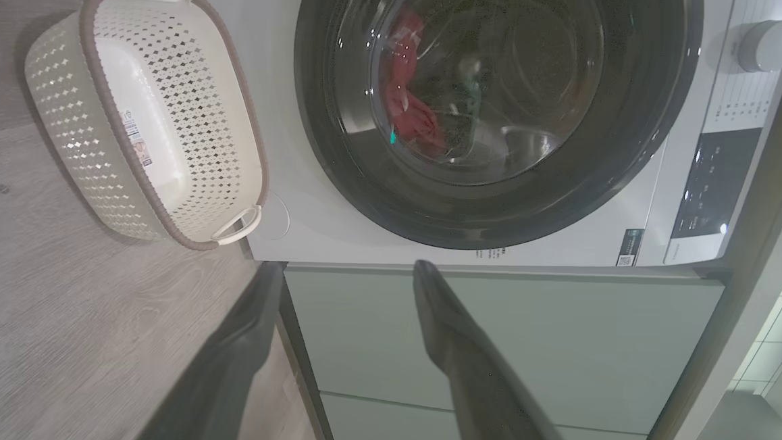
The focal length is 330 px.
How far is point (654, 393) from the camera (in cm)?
65.4
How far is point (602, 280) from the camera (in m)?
0.57
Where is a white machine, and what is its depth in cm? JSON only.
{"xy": [656, 222], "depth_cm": 49.2}
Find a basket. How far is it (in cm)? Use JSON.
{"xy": [136, 82], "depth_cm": 50.1}
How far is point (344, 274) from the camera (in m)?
0.72
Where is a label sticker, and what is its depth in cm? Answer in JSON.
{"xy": [629, 251], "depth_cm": 52.2}
